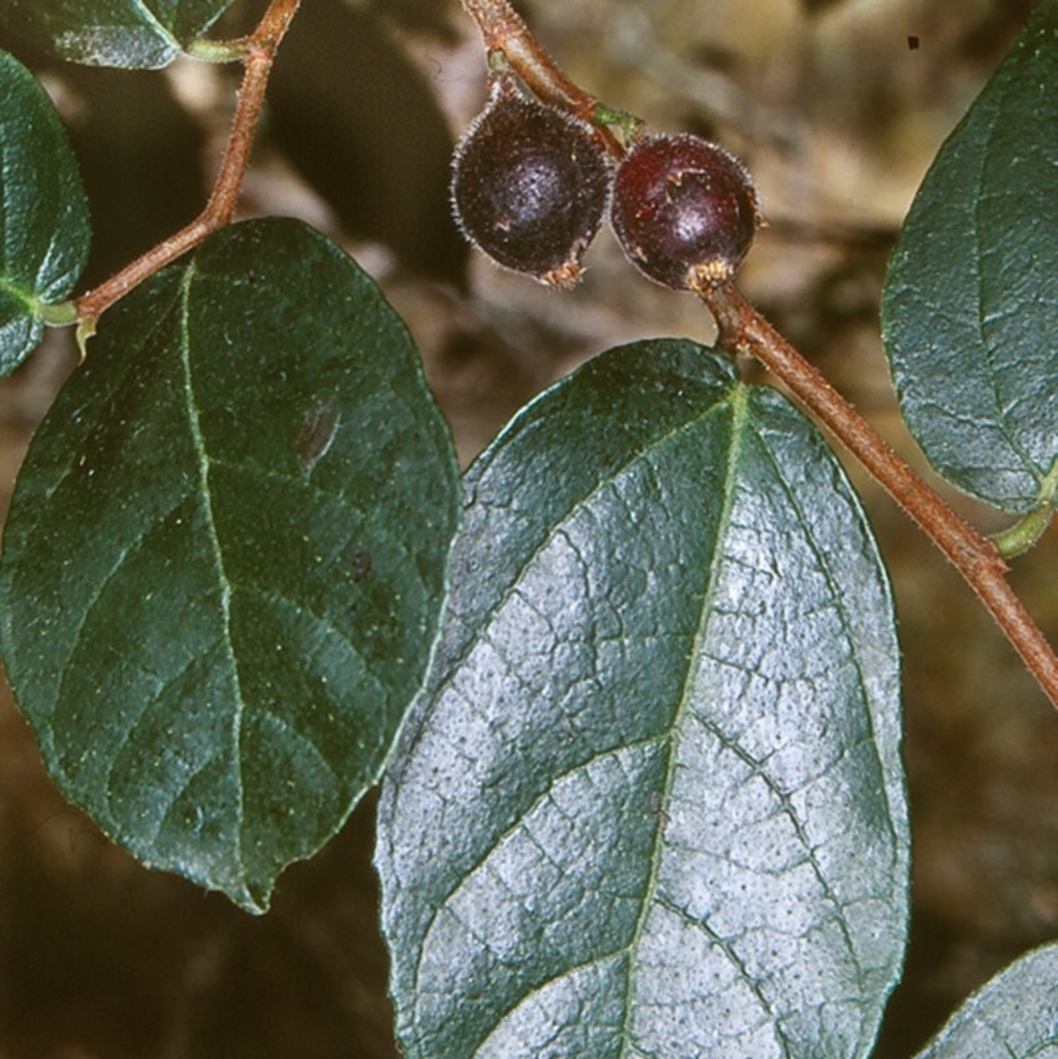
From the leaf midrib at (216, 541) to the reddish purple fig at (529, 185) it is 3.7 cm.
The camera depth at pixel (733, 339) is 20.3 cm.
Taking depth into account, pixel (1003, 204) and the pair of figs at (577, 185) are 3.4 cm apart.
